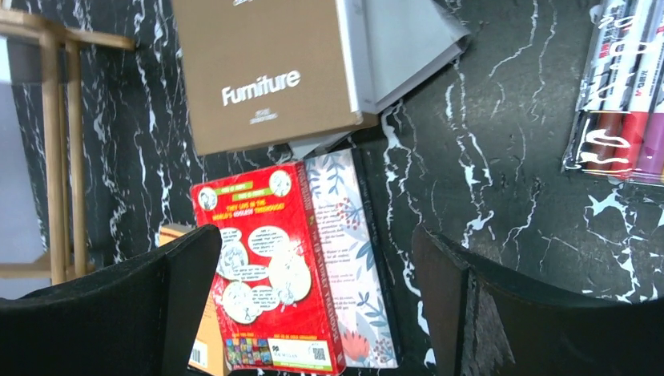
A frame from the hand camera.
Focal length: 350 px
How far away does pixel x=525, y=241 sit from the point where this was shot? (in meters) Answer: It's roughly 0.261 m from the lens.
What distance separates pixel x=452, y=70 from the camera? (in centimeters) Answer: Depth: 27.2 cm.
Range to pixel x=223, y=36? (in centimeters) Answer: About 27.4 cm from the camera.
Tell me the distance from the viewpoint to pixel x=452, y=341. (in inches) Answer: Maybe 3.9 in.
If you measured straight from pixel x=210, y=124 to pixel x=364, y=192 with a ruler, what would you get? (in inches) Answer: 5.6 in
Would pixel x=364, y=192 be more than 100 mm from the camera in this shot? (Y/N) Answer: Y
